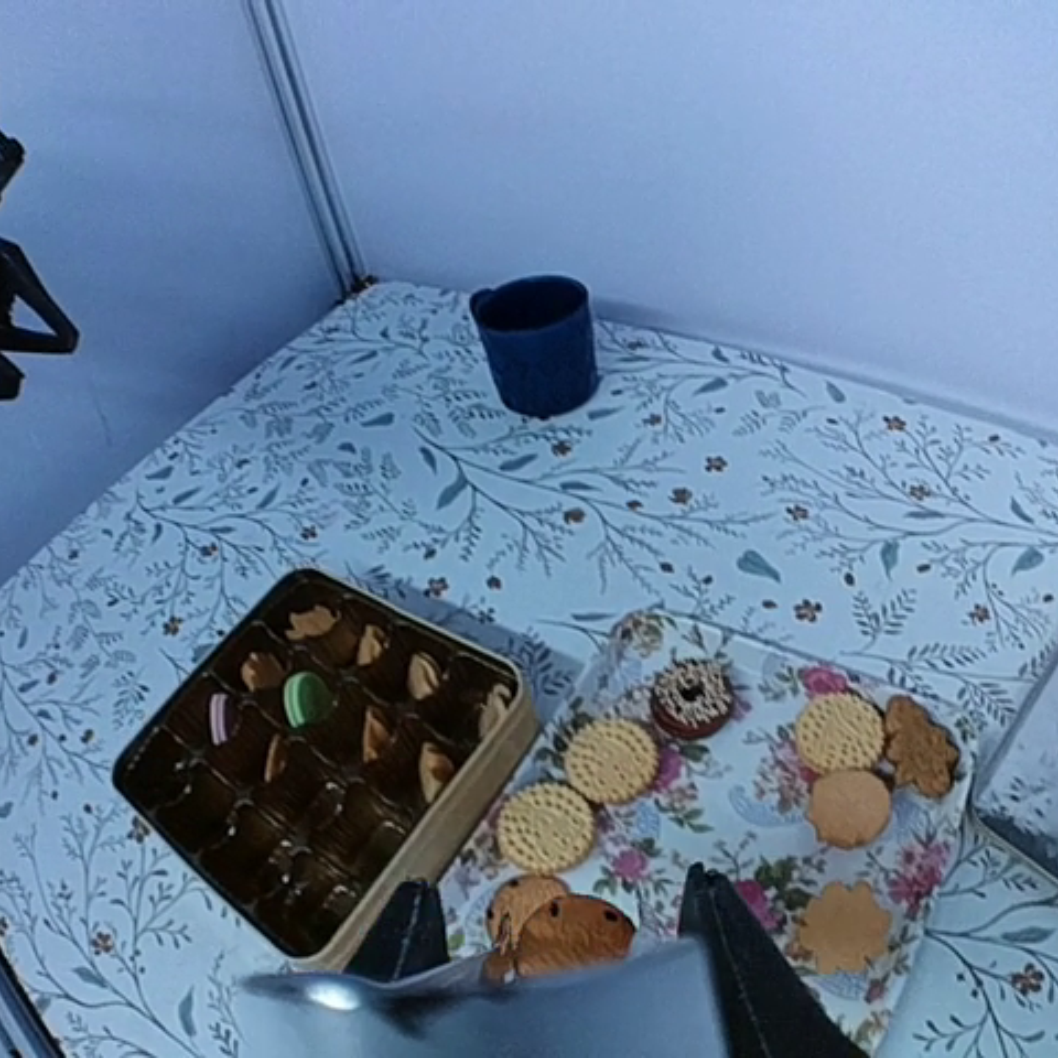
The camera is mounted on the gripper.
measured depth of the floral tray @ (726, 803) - 34.8 centimetres
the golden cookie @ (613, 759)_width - 4.7 centimetres
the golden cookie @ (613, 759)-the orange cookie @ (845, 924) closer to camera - The orange cookie
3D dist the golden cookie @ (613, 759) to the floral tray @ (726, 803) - 6.1 centimetres
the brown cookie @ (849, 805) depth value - 32.1 centimetres
